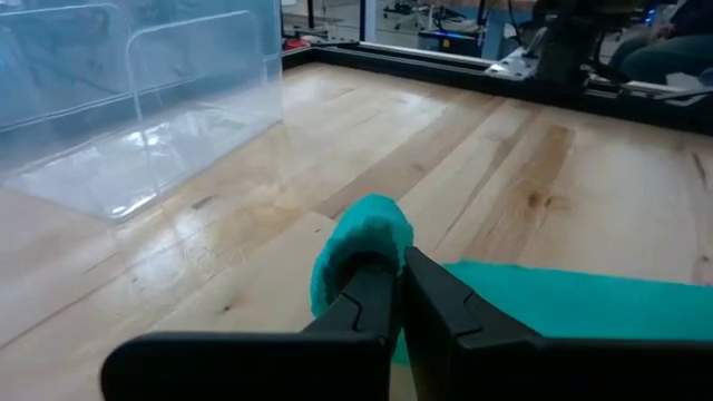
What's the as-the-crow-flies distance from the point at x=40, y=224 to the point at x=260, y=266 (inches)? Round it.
6 inches.
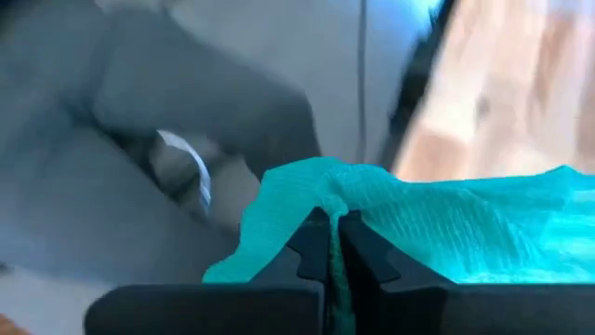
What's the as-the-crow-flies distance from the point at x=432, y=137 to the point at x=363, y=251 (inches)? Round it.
10 inches.
